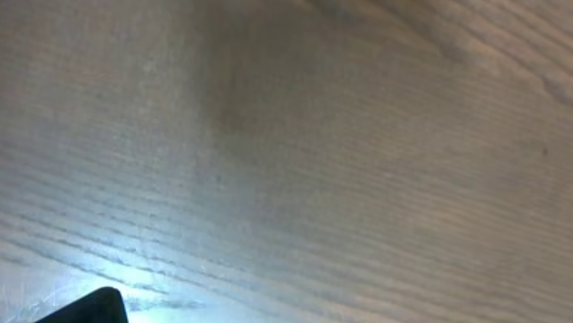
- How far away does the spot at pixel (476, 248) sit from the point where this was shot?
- 29.8 centimetres
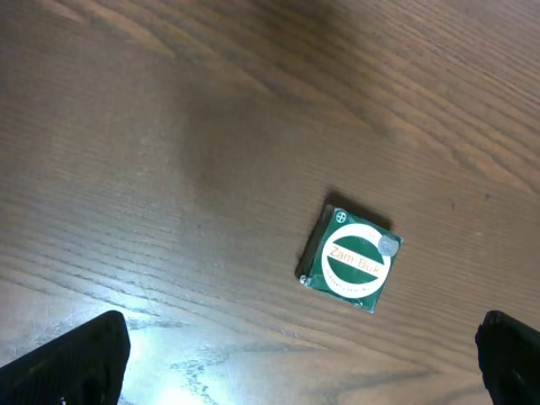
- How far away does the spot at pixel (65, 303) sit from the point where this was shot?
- 24.9 centimetres
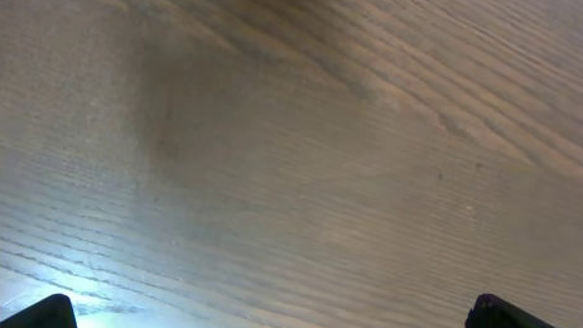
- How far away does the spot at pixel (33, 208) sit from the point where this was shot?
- 23.2 centimetres
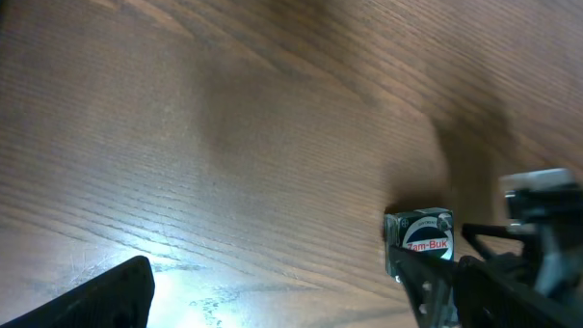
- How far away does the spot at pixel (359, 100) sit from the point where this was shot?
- 29.8 centimetres
